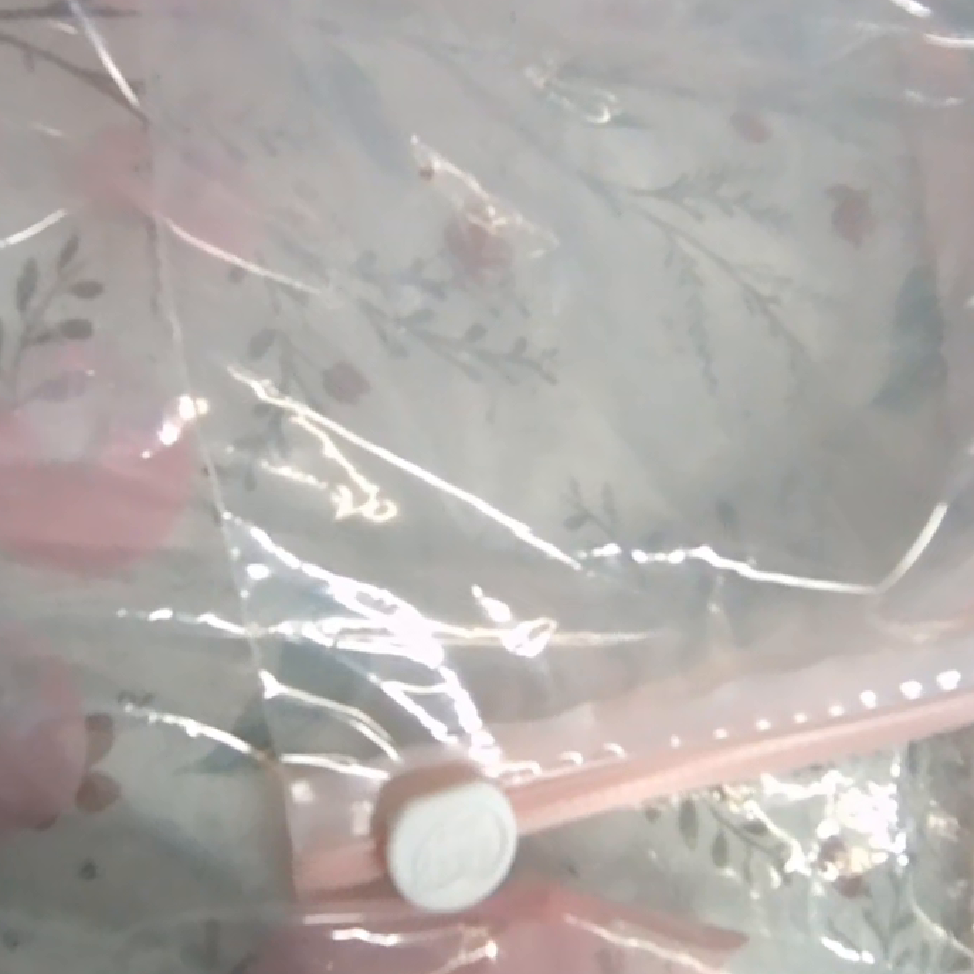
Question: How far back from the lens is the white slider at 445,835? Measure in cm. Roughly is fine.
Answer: 11 cm or so.

